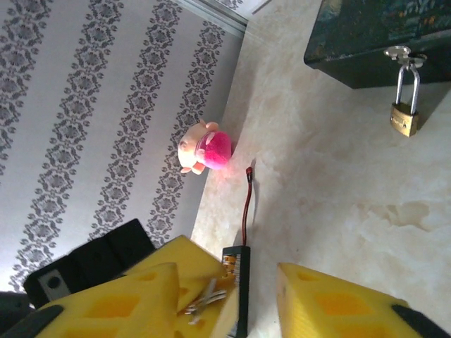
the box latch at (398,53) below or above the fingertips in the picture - above
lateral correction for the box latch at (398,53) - right
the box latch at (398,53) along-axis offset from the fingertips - 19 cm
